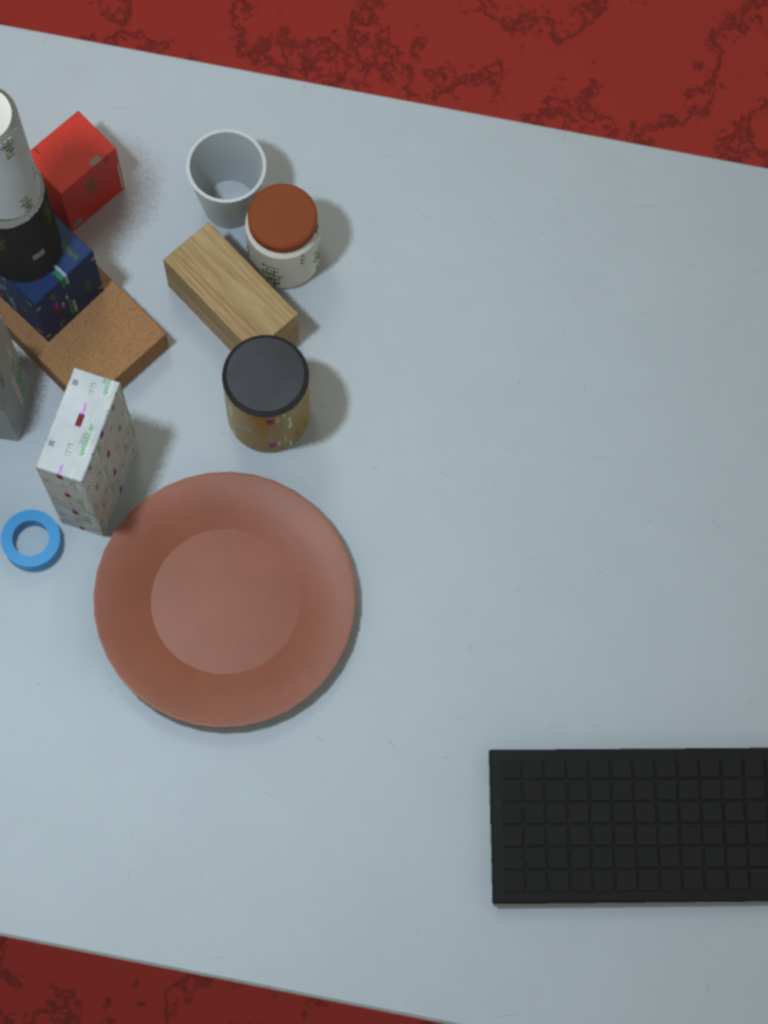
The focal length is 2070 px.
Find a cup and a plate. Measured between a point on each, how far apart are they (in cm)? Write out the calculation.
Cup: at (226, 175), depth ≈ 190.7 cm
Plate: at (224, 599), depth ≈ 181.1 cm
Gap across the image ≈ 38.7 cm
Depth gap = 190.7 - 181.1 = 9.6 cm
Straight-line distance = sqrt(gap across the image^2 + depth gap^2) = sqrt(38.7^2 + 9.6^2) = 39.9 cm
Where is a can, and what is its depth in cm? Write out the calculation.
Position in the image: (266, 393)
Edges: (224, 394), (308, 392)
Size in the image = sqrt((308 - 224)^2 + (394 - 392)^2) = 84 px
True size ≈ 7.1 cm
Distance = focal length * true size / size in the image = 2070 * 7.1 / 84 = 175.0 cm
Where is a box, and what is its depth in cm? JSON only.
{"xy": [78, 170], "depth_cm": 182.5}
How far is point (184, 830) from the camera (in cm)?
176.1
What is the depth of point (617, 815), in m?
1.758
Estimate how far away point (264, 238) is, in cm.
180.2
